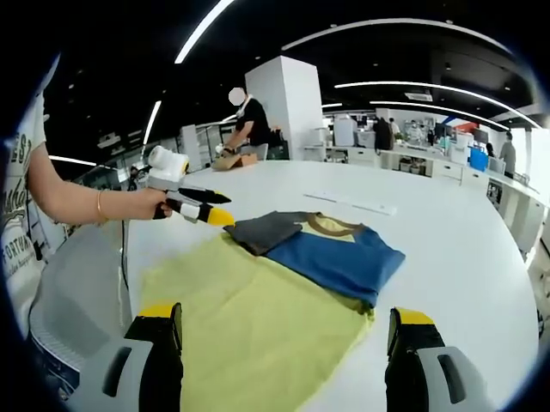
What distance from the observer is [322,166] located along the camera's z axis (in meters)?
1.04

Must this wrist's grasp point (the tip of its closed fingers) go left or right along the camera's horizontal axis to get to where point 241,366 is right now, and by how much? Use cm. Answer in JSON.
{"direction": "left", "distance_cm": 5.5}

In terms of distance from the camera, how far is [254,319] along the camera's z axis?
206mm

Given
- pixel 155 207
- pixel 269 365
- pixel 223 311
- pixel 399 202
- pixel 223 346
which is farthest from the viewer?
pixel 399 202

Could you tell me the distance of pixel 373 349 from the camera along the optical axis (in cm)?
14.5

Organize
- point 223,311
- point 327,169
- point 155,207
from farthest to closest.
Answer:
point 327,169 → point 155,207 → point 223,311

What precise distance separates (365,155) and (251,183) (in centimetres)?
183.1

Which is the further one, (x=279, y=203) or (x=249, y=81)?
(x=249, y=81)

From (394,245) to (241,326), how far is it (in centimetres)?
29.7

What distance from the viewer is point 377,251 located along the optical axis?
28.2 centimetres

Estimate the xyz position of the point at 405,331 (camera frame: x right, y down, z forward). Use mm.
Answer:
(63, 56, 65)

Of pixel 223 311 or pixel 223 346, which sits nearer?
pixel 223 346

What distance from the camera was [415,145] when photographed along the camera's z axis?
3718mm

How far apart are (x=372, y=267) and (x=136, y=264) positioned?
50.0 centimetres

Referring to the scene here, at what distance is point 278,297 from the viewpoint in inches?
9.34

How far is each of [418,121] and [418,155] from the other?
14.528ft

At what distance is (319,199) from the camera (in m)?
0.56

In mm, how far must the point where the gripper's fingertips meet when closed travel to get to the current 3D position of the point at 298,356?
91

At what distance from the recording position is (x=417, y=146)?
348.0cm

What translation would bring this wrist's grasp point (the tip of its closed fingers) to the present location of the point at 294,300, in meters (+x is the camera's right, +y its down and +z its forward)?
(0.004, 0.049, 0.101)

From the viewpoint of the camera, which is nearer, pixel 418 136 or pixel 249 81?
pixel 249 81

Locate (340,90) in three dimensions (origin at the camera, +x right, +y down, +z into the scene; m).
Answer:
(1.794, -4.135, 4.347)

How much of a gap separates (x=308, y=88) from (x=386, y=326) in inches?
135.31

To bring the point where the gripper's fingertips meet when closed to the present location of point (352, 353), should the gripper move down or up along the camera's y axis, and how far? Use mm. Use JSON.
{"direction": "down", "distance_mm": 84}

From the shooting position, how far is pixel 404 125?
419.2 centimetres

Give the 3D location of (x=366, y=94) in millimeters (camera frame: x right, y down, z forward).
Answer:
(2831, -4365, 4557)

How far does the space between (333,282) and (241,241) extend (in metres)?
0.20
